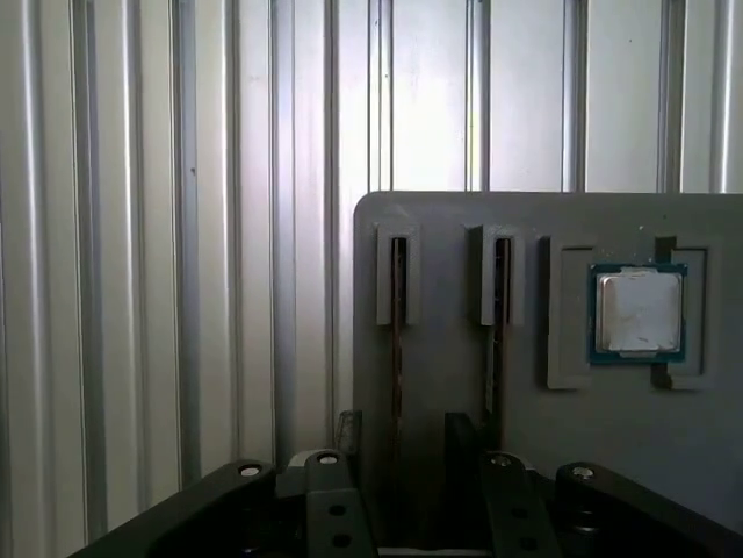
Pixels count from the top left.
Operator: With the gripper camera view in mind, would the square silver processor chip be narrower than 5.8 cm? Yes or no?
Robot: Yes.
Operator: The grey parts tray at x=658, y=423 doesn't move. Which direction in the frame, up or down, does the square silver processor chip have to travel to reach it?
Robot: Down.
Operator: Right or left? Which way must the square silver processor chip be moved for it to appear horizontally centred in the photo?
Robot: Left.
